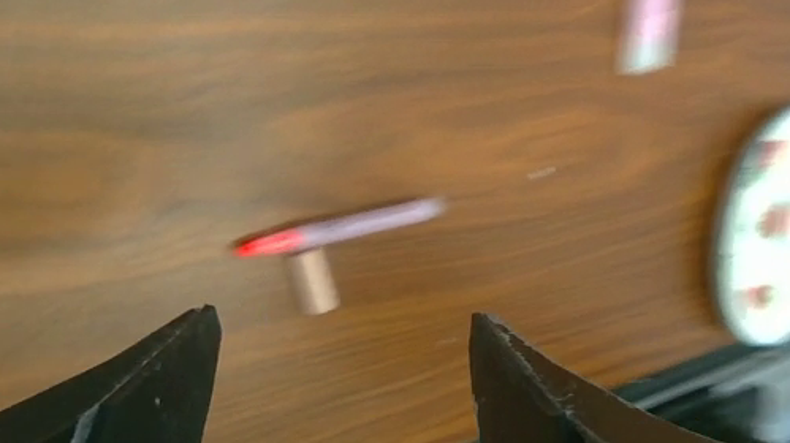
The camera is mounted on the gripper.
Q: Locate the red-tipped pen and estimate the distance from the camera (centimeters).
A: (342, 227), 28.7 cm
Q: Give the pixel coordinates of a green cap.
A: not in frame
